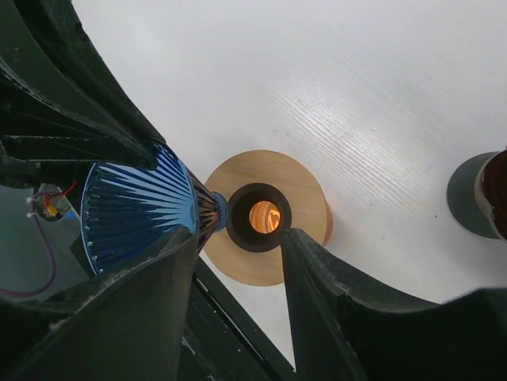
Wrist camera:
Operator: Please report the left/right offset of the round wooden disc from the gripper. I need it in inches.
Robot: 0.6 in right.
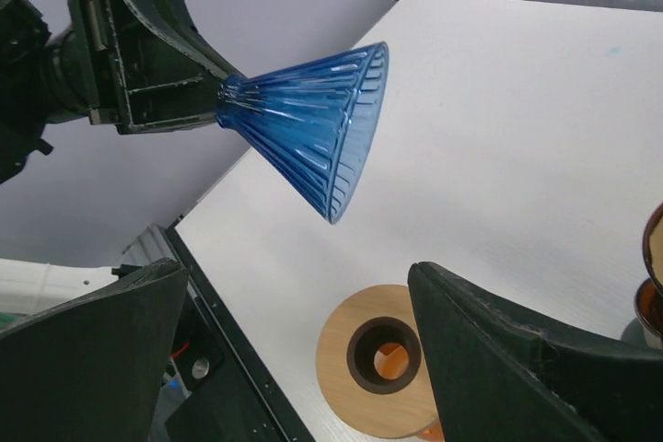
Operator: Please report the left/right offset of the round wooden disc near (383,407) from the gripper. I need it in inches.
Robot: 2.4 in right.
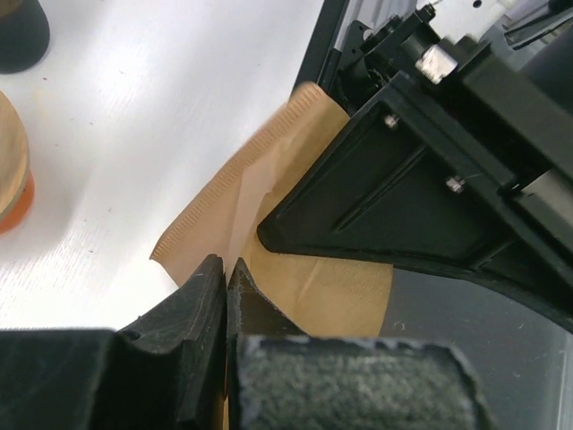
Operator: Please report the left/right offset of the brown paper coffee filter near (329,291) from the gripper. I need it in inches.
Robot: 1.7 in right.
